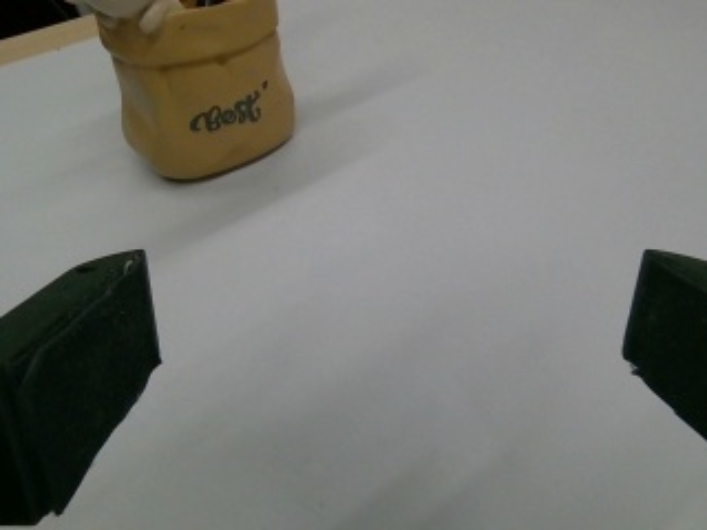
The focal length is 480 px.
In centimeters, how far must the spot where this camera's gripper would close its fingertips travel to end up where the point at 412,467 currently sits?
6.5

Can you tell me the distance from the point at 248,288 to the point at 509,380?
100mm

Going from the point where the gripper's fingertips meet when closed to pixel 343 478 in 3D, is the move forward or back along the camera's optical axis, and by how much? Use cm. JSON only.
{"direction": "forward", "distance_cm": 2.8}

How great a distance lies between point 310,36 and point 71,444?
304mm

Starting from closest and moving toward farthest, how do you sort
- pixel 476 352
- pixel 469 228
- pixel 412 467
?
pixel 412 467, pixel 476 352, pixel 469 228

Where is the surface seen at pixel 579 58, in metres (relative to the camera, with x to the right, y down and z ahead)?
(0.138, -0.126, 0.290)

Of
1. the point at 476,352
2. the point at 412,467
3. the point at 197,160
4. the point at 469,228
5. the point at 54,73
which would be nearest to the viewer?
the point at 412,467

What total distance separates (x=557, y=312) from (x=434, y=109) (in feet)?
0.448

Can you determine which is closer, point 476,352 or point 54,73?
point 476,352

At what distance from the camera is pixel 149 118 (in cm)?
20.7

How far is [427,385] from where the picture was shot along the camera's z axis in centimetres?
15.7

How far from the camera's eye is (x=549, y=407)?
0.151 meters

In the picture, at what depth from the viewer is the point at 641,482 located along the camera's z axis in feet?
0.444

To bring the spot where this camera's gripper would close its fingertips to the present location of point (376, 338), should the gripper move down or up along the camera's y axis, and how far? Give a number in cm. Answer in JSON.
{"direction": "down", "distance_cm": 2.4}

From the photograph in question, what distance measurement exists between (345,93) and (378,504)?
21.4 cm

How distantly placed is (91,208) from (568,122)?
0.788 feet

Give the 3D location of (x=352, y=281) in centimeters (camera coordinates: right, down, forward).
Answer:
(0.0, 0.6, 18.6)

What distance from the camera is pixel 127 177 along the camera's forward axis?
237mm

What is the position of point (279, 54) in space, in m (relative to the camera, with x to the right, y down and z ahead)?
(-0.034, -0.095, 0.217)

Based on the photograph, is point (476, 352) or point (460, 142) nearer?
point (476, 352)

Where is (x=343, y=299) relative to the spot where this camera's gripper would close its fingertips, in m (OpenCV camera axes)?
(-0.015, 0.011, 0.069)

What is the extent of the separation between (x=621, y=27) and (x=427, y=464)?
0.317 meters

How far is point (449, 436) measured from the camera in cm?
14.6

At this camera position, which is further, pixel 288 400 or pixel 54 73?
pixel 54 73

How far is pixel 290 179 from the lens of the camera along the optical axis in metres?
0.227

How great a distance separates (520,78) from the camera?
27.6 centimetres

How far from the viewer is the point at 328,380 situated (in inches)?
6.27
